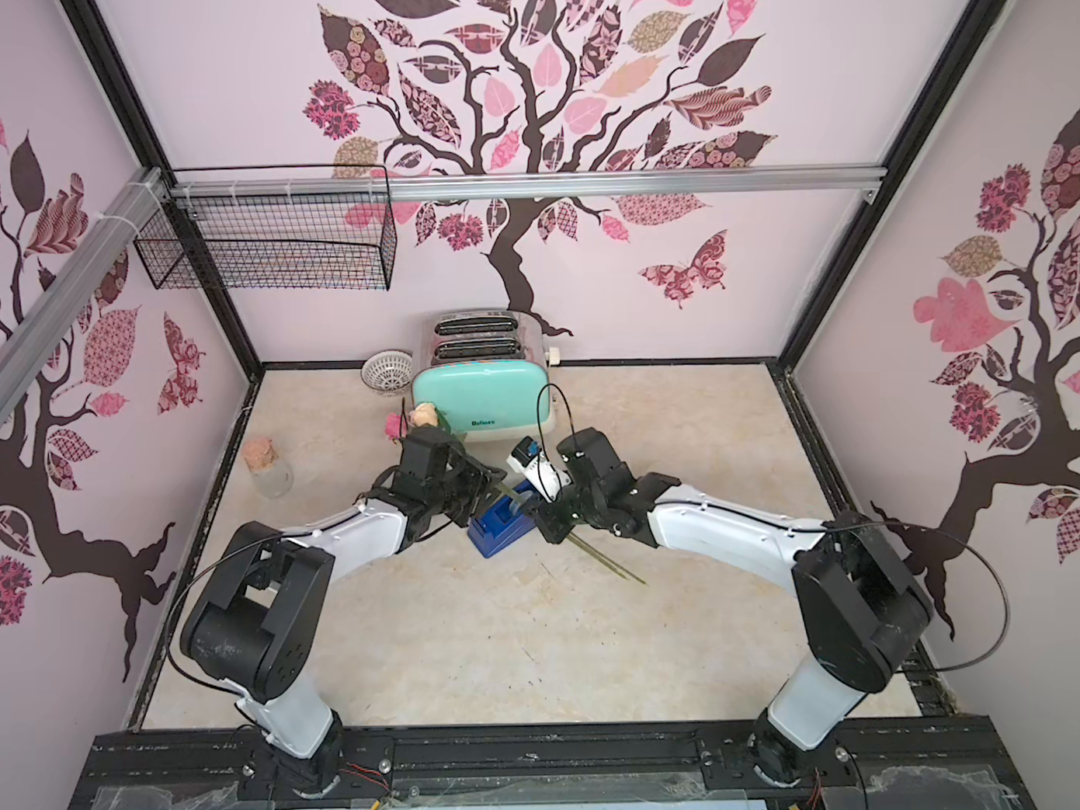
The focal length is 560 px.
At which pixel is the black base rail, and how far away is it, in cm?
(932, 788), 73.7 cm
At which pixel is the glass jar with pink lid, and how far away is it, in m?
(272, 478), 0.984 m
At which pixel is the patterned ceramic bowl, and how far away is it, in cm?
(388, 370), 118.9 cm
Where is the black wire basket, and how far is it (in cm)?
(185, 242), 98.0 cm
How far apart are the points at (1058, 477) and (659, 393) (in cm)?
62.3
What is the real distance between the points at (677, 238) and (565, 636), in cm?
74.0
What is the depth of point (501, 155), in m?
0.932
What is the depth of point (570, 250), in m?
1.082
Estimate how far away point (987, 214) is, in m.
0.777
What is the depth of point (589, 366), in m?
1.243
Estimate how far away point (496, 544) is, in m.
0.937
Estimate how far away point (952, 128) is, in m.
0.847
